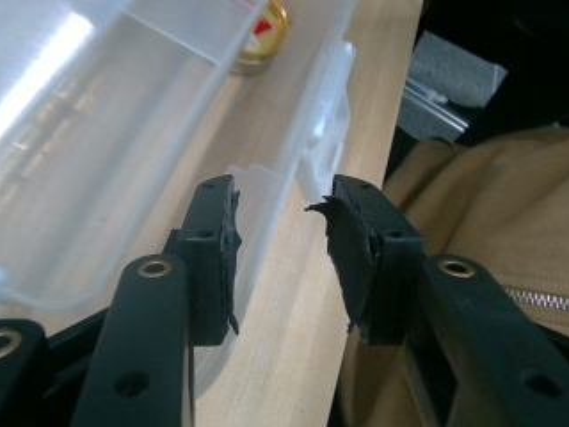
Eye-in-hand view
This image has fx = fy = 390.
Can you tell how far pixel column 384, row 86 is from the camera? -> 344 millimeters
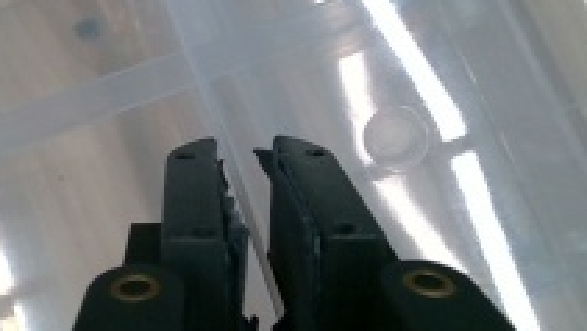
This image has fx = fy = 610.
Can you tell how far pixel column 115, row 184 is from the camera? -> 281 millimeters
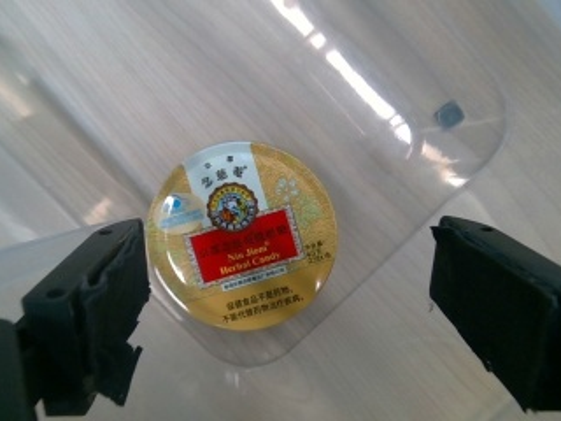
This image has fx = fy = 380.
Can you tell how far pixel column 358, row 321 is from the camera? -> 171 millimeters
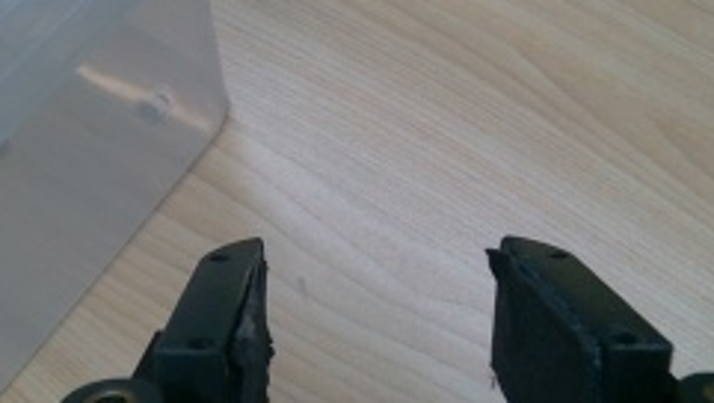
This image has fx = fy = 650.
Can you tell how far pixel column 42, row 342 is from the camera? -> 207 millimeters
